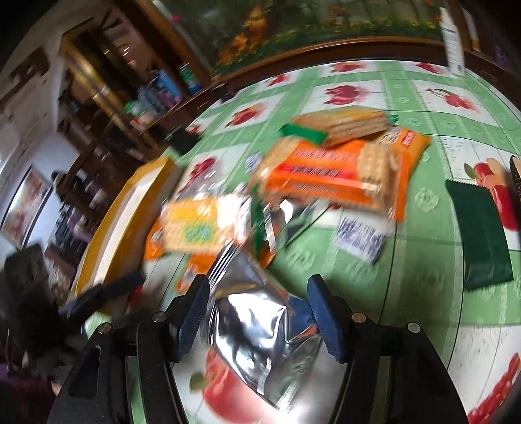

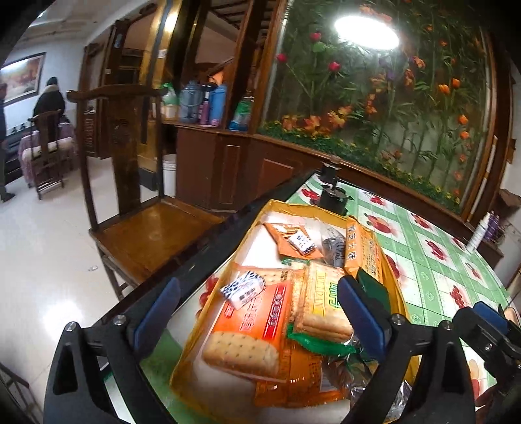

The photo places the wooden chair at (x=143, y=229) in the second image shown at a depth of 655 millimeters.
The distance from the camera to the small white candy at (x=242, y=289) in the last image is 158 millimeters.
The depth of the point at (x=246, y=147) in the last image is 1434 millimeters.
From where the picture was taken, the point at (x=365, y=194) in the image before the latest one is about 112 millimeters away.
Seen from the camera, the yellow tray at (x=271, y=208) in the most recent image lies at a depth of 326 millimeters.
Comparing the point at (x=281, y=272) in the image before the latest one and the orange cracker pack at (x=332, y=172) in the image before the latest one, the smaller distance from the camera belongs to the orange cracker pack at (x=332, y=172) in the image before the latest one.
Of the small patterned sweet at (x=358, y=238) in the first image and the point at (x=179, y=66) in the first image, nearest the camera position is the small patterned sweet at (x=358, y=238) in the first image.
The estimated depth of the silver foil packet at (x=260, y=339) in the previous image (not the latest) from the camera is 104 millimeters.
